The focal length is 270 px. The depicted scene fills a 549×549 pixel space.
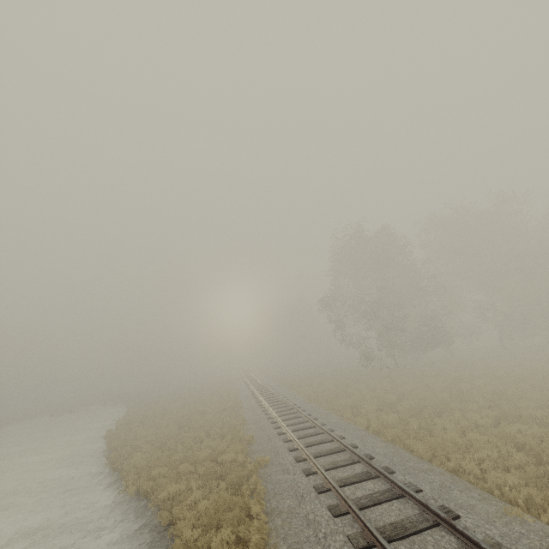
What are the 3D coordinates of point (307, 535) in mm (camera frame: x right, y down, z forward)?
(779, 6163, 6477)

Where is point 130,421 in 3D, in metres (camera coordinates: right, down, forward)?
(-12.64, 12.94, 24.14)

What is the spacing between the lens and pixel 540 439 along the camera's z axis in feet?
29.9

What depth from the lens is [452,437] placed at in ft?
35.4

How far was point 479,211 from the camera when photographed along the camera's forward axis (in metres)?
34.2

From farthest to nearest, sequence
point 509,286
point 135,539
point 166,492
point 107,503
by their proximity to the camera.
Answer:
point 509,286 → point 107,503 → point 166,492 → point 135,539

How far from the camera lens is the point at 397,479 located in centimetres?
800

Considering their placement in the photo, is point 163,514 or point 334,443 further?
point 334,443

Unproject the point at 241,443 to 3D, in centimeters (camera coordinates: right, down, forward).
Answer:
(-164, 840, 1362)

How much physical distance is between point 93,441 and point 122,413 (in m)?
14.1

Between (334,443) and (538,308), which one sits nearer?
(334,443)

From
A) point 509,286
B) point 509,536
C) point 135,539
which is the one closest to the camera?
point 509,536

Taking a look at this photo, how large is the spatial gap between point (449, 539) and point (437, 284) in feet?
98.5

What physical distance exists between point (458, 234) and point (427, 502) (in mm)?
34280

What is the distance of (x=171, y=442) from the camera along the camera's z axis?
51.2 feet

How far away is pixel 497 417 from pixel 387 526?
1054 centimetres

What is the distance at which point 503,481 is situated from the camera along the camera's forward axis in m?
7.79

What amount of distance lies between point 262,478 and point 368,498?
4.21 metres

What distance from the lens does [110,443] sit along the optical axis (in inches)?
704

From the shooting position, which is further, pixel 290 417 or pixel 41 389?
pixel 41 389
